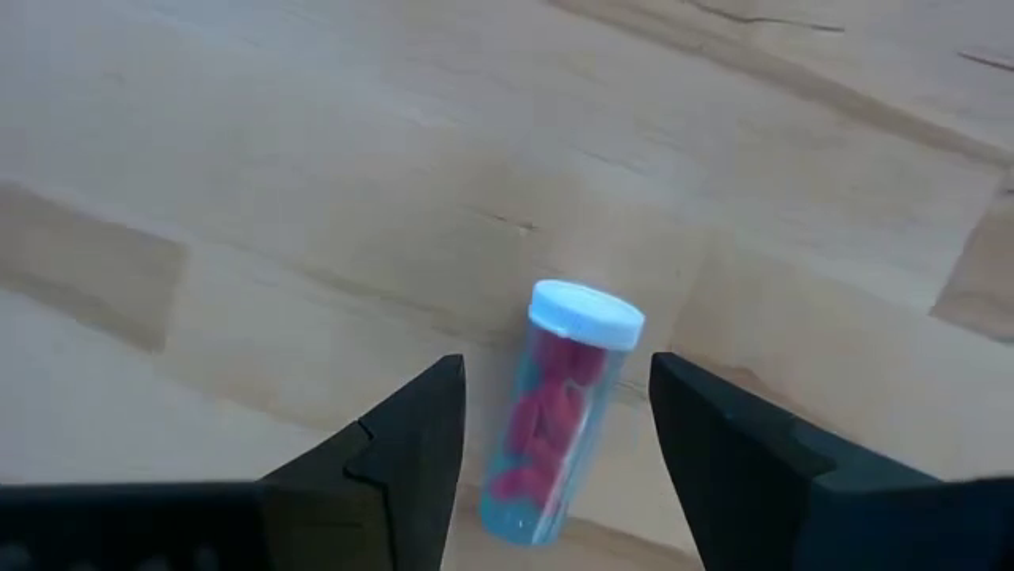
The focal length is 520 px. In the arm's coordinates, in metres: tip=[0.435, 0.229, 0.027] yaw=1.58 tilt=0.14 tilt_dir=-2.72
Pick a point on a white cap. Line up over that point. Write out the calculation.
White cap: pixel (587, 316)
Going straight down, the gripper lands at: (565, 357)
Gap right in the picture ≈ 0.005 m
Gap up in the picture ≈ 0.010 m
Picture right, in the arm's axes = (cos(yaw), sin(yaw)) = (cos(1.58), sin(1.58)) = (-0.009, 1.000)
Picture up, in the arm's axes = (-sin(yaw), cos(yaw)) = (-1.000, -0.009)
Move = gap right × picture right + gap up × picture up = 0.005 × (-0.009, 1.000) + 0.010 × (-1.000, -0.009) = (-0.010, 0.005) m
New position = tip + move = (0.435, 0.229) + (-0.010, 0.005) = (0.425, 0.234) m
Length of the move = √((-0.010)² + 0.005²) = 0.011 m
Lined up before moving (within 0.02 m)? 0.011 < 0.02, so yes
